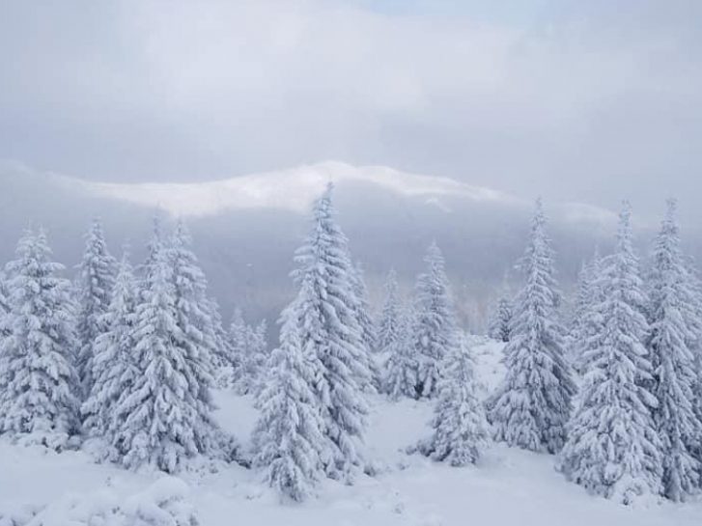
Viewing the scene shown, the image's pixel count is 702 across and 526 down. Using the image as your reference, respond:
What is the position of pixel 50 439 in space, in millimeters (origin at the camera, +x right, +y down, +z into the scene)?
(-13535, 7966, 25163)

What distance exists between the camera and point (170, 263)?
26.6m

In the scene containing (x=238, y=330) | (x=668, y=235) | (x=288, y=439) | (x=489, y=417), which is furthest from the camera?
(x=238, y=330)

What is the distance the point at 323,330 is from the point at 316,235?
14.5ft

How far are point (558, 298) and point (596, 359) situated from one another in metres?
9.11

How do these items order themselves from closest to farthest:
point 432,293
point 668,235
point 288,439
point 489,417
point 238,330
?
point 288,439 < point 668,235 < point 489,417 < point 432,293 < point 238,330

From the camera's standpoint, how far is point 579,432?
26.6 metres

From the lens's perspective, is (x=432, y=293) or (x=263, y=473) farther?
(x=432, y=293)

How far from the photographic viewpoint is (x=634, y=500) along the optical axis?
963 inches

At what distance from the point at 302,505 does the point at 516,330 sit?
16030 millimetres

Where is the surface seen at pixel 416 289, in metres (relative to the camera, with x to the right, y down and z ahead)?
(5.02, 2.00, 43.17)

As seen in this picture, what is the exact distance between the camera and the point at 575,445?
2637 centimetres

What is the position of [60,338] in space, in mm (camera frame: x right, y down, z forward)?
(-14222, 3687, 27325)

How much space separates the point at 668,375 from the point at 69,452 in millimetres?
27917

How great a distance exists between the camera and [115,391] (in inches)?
1015

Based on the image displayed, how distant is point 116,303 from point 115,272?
565 cm

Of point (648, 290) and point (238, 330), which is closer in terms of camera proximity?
point (648, 290)

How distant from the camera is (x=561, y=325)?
3194 centimetres

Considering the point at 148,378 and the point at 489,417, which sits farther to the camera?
the point at 489,417

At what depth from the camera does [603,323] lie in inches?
1057

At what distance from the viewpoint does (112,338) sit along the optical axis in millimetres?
26850

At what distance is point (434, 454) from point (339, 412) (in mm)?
6201

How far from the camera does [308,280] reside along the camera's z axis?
2580 cm
